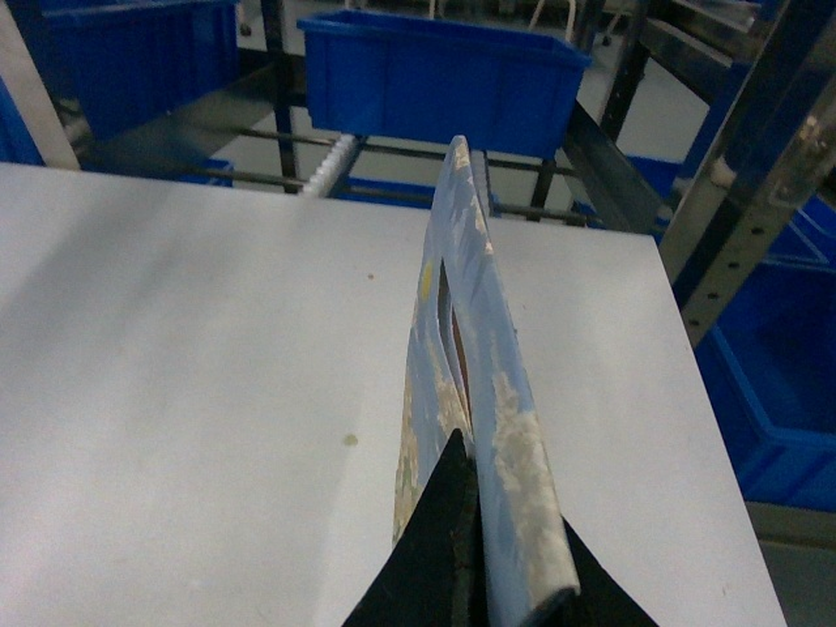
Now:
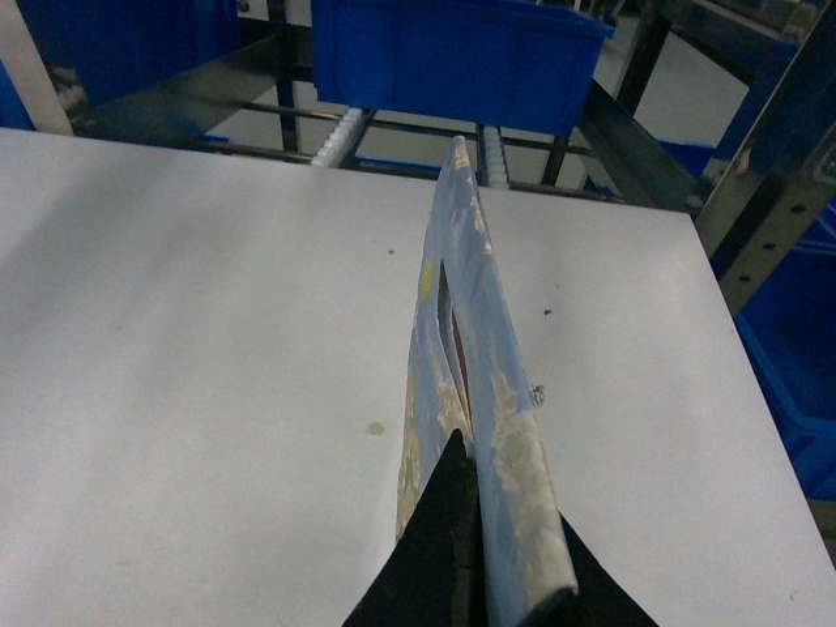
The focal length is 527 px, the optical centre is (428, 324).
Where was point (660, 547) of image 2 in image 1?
[608, 547]
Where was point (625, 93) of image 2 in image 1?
[608, 115]
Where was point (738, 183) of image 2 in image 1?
[700, 202]
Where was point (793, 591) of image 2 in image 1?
[727, 585]
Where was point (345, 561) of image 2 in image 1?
[320, 559]
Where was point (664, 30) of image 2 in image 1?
[643, 57]
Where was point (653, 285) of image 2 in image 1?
[617, 305]
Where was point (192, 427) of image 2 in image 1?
[185, 440]
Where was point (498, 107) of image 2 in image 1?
[484, 131]
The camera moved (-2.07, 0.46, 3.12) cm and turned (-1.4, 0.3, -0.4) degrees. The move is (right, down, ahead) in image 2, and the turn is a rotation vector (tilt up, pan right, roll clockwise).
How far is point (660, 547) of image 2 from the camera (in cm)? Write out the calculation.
Match in image 1: (608, 547)
Lens distortion: small
With the camera's turn undone = (608, 547) rotated by (1.4, -0.3, 0.4) degrees = (602, 533)
Shift in x = 602 - 660 = -58 px
Pixels from centre = 602 - 428 = 174 px
Depth = (focal length × move right - pixels from centre × move ahead) / shift = (527 × (-2.07) - 174 × 3.12) / (-58) = (-1090.89 - 542.88) / (-58) = -1633.77 / (-58) = 28.2 cm
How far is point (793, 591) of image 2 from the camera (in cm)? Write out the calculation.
Match in image 1: (727, 585)
Lens distortion: small
With the camera's turn undone = (727, 585) rotated by (1.4, -0.3, 0.4) degrees = (718, 570)
Shift in x = 718 - 793 = -75 px
Pixels from centre = 718 - 428 = 290 px
Depth = (focal length × move right - pixels from centre × move ahead) / shift = (527 × (-2.07) - 290 × 3.12) / (-75) = (-1090.89 - 904.8) / (-75) = -1995.69 / (-75) = 26.6 cm
